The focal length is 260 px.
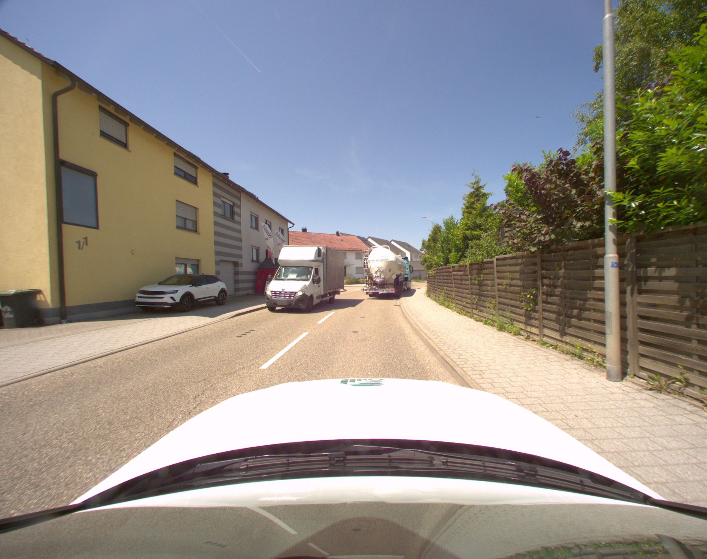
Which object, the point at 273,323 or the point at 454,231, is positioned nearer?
the point at 273,323

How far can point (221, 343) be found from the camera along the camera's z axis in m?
6.20

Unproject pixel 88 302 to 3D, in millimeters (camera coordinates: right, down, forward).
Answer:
(-9232, 828, 9059)

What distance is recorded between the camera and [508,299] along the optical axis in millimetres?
6365

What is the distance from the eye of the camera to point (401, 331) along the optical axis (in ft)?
25.3

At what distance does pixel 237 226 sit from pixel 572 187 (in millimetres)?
19682

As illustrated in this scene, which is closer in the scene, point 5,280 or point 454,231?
point 5,280

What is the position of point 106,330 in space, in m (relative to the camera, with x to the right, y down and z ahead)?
(-6.96, 1.42, 7.31)

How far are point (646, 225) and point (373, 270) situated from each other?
1583 centimetres

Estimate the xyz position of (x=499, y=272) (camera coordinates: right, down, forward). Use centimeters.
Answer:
(362, -13, 681)

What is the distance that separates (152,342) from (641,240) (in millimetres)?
9145

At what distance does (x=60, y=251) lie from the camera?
8206 millimetres

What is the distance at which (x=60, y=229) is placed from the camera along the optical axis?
323 inches

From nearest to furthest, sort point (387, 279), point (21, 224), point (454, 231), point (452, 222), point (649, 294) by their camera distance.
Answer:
point (649, 294) → point (21, 224) → point (454, 231) → point (452, 222) → point (387, 279)

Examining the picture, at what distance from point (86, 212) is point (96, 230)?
2.08ft

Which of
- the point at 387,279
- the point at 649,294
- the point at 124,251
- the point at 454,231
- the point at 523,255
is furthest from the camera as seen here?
the point at 387,279

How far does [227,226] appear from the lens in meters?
18.1

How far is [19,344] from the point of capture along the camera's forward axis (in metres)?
5.71

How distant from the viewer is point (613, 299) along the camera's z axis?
3631 mm

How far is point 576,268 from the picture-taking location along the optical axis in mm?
4286

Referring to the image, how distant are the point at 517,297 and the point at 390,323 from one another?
4400 millimetres

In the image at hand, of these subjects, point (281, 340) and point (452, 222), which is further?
point (452, 222)

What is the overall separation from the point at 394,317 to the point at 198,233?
39.6 feet
